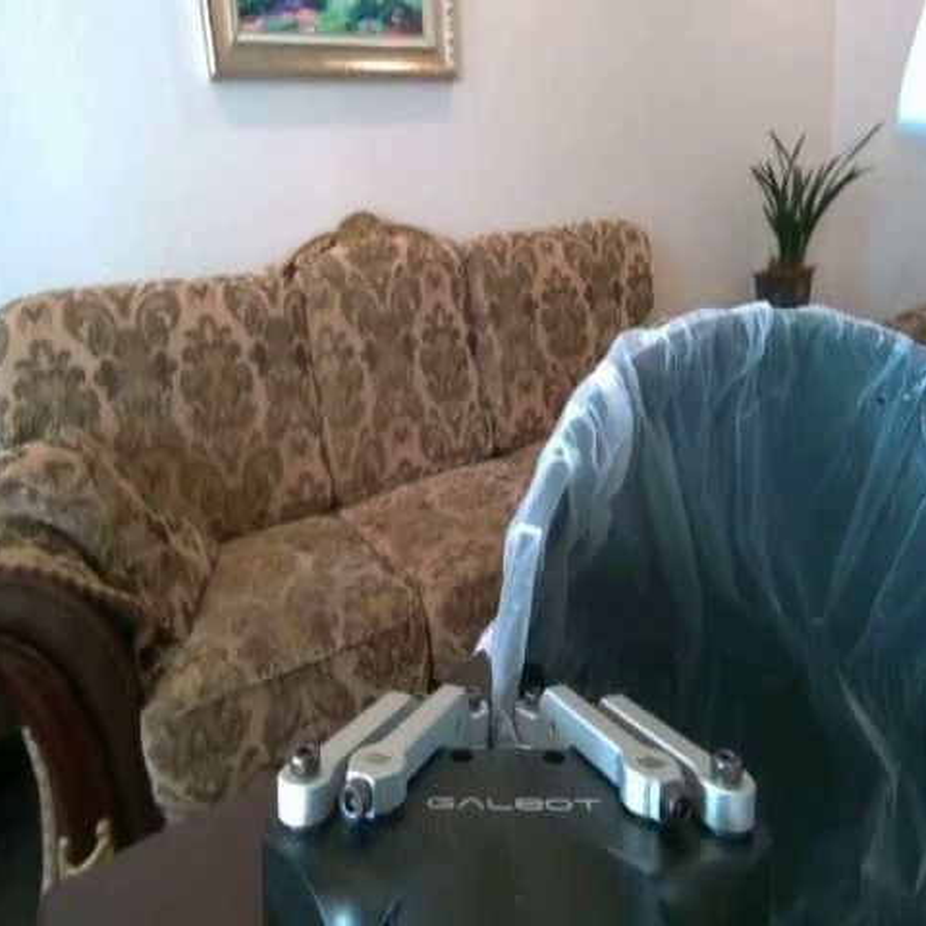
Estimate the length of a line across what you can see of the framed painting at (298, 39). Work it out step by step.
Real size ≈ 80.9 cm
Endpoints: (207, 39), (454, 39)
Apparent size = 454 − 207 = 247 px
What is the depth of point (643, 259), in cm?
227.3
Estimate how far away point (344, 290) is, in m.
1.823
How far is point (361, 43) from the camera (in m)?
2.031
